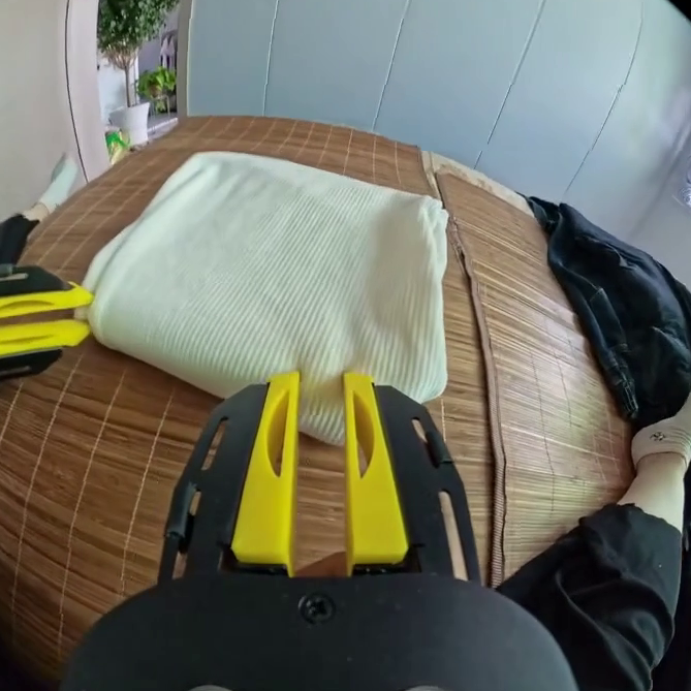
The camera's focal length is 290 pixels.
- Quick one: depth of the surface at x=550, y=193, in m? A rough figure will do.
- The camera sees the surface at x=550, y=193 at a depth of 1.41 m.
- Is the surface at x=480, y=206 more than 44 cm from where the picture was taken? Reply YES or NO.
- YES
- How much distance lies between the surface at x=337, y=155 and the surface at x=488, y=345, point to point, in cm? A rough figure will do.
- Going straight from the surface at x=337, y=155 to the surface at x=488, y=345 covers 65 cm.
